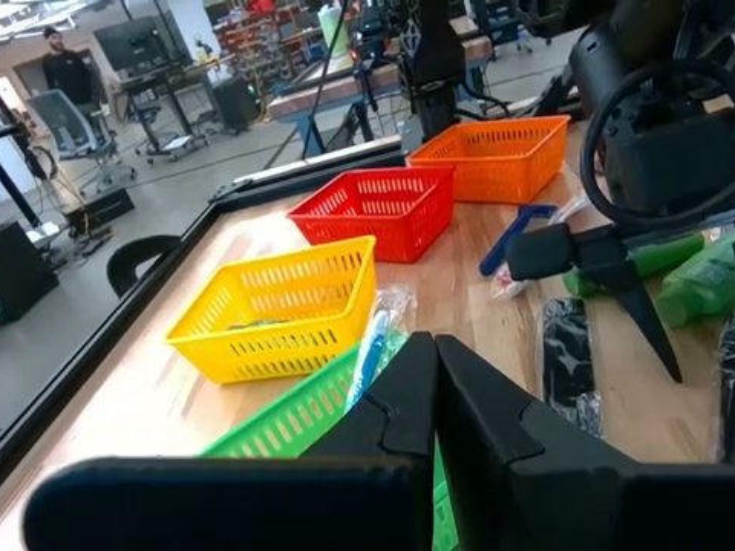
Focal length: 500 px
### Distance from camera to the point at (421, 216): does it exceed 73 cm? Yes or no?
no

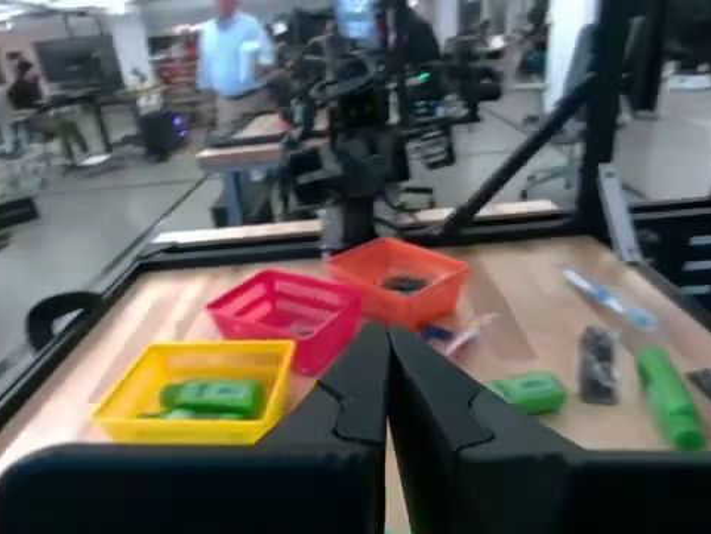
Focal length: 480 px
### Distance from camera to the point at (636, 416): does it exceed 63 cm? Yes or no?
no

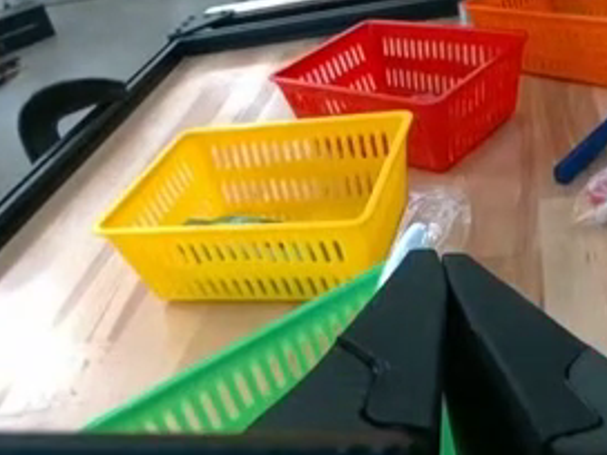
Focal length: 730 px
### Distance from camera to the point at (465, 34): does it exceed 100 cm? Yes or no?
no

